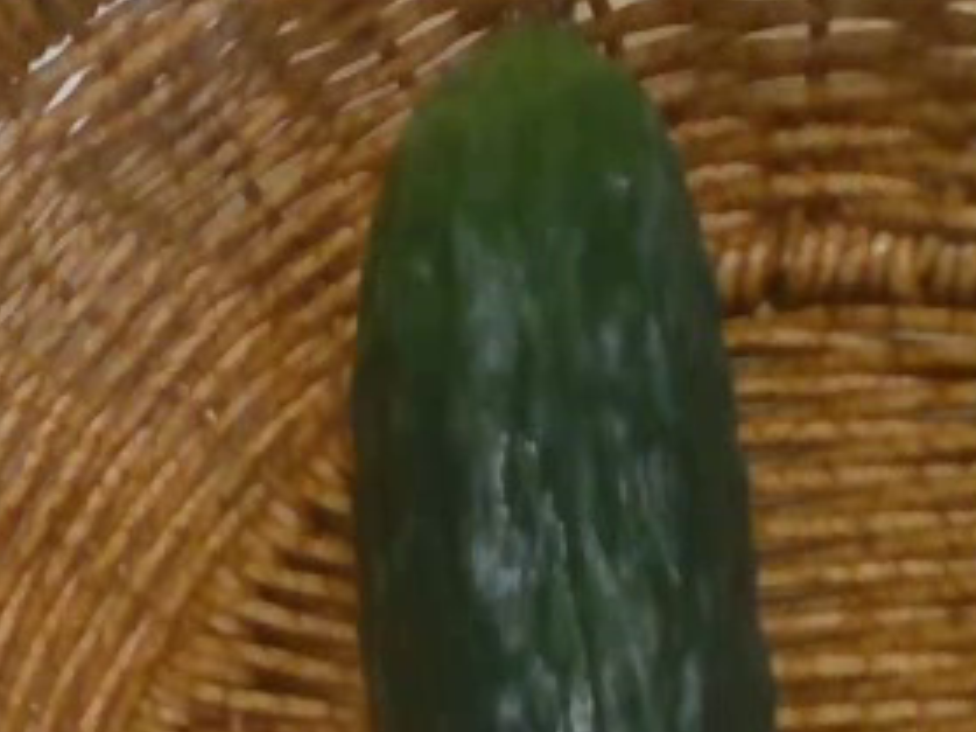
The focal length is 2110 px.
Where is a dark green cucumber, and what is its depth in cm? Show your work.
Pixel: (564, 667)
Edge pixels: (369, 677), (756, 619)
Apparent size = sqrt((756 - 369)^2 + (677 - 619)^2) = 391 px
Actual size: about 3.5 cm
Distance from the camera = focal length * actual size / apparent size = 2110 * 3.5 / 391 = 18.9 cm
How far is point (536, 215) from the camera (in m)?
0.191
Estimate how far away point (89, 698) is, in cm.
24.3
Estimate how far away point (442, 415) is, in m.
0.192
